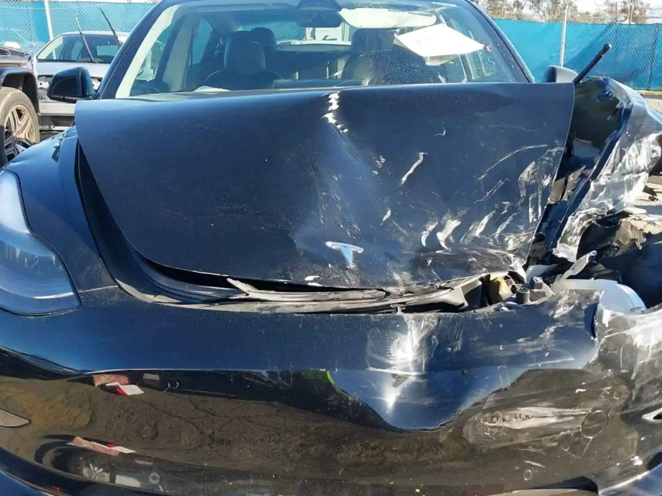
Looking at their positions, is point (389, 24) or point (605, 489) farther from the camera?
point (389, 24)

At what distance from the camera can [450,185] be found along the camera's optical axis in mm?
1774

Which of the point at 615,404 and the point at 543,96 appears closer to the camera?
the point at 615,404

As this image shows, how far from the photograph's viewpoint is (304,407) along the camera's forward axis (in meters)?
1.32

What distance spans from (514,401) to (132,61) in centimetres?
210

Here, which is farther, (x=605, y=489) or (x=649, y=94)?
(x=649, y=94)

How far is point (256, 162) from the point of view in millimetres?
1770

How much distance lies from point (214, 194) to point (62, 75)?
152 cm

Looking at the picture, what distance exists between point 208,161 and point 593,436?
3.81 feet

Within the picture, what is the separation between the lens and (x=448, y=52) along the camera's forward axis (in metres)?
2.72

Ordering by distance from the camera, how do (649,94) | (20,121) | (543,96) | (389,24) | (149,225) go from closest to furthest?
(149,225), (543,96), (389,24), (20,121), (649,94)

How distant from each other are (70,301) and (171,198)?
39 cm

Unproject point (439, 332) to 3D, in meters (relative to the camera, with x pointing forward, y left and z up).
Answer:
(1.38, -0.23, -0.18)

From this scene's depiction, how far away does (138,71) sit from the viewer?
2.66 m

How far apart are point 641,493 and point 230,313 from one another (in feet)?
3.33

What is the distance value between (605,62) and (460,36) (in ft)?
54.7

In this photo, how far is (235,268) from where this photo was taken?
1525 millimetres

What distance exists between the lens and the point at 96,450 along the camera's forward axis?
4.57 feet

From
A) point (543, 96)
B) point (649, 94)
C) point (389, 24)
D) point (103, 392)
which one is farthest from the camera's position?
point (649, 94)

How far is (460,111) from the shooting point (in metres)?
1.92

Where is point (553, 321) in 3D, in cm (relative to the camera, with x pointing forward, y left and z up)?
(141, -48, -16)

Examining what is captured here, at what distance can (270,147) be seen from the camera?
1805mm

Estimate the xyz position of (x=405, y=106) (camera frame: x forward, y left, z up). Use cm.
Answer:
(192, -22, 42)
